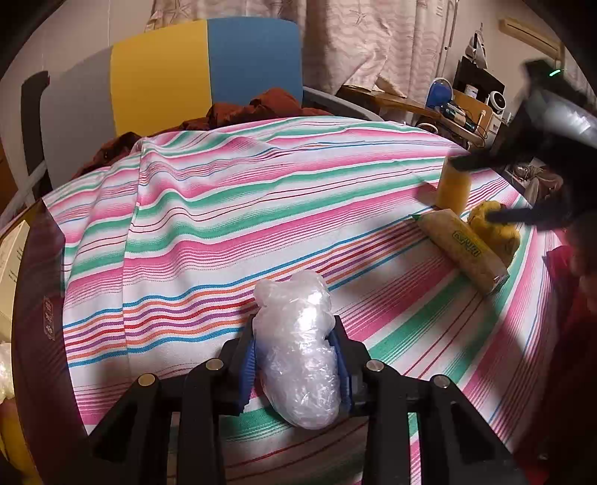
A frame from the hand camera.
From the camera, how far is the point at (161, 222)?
The point at (161, 222) sits about 0.16 m away.
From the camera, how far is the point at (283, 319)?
Somewhere near 0.09 m.
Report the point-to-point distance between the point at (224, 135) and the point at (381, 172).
About 0.22 m apart.
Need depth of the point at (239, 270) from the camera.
It's about 0.15 m away.
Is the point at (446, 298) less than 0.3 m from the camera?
yes
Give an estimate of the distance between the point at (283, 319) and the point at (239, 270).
~0.07 m
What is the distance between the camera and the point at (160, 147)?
Looks like 0.26 m.
